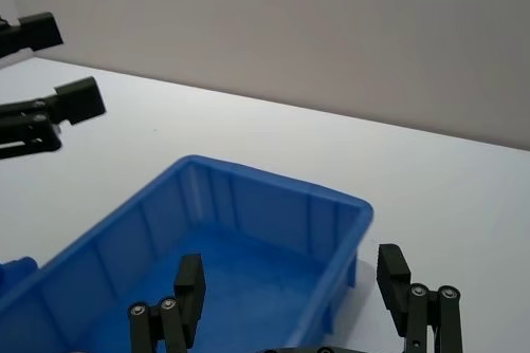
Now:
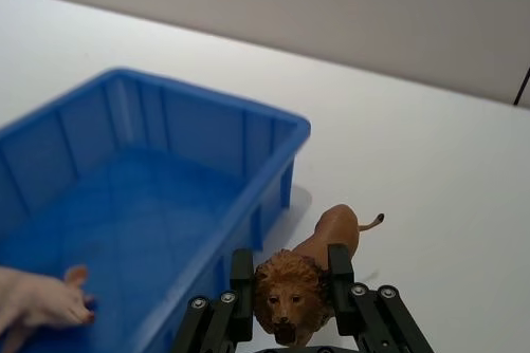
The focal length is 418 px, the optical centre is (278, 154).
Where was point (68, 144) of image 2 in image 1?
[149, 231]
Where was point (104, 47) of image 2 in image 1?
[170, 121]
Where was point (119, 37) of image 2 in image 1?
[182, 110]
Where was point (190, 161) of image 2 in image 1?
[258, 238]
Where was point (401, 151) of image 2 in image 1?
[463, 219]
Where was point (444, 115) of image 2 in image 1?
[505, 176]
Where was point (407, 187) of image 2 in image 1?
[473, 259]
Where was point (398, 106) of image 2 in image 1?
[456, 168]
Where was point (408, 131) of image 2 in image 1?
[469, 196]
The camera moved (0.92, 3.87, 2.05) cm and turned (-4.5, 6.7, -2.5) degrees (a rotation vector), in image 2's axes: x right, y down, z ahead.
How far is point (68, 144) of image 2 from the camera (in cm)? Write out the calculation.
Same point in image 1: (149, 231)
Lens distortion: small
Without the rotation = (149, 231) rotated by (4.5, -6.7, 2.5) degrees = (92, 193)
Disparity in y = 193 - 144 = 49 px
Pixels from centre = 193 - 154 = 39 px
Depth = (focal length * move down - pixels from centre * move ahead) / disparity = (418 * 3.87 - 39 * 2.05) / 49 = (1617.66 - 79.95) / 49 = 1537.71 / 49 = 31.4 cm
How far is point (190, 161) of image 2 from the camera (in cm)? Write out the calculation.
Same point in image 1: (258, 238)
Lens distortion: small
Without the rotation = (258, 238) rotated by (4.5, -6.7, 2.5) degrees = (206, 203)
Disparity in y = 203 - 161 = 42 px
Pixels from centre = 203 - 154 = 49 px
Depth = (focal length * move down - pixels from centre * move ahead) / disparity = (418 * 3.87 - 49 * 2.05) / 42 = (1617.66 - 100.45) / 42 = 1517.21 / 42 = 36.1 cm
